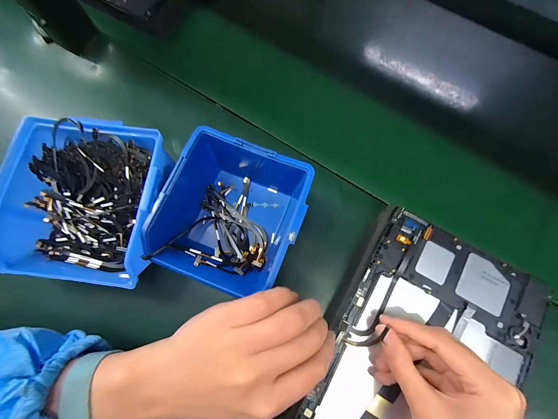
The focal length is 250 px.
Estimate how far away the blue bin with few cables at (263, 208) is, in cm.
24.1
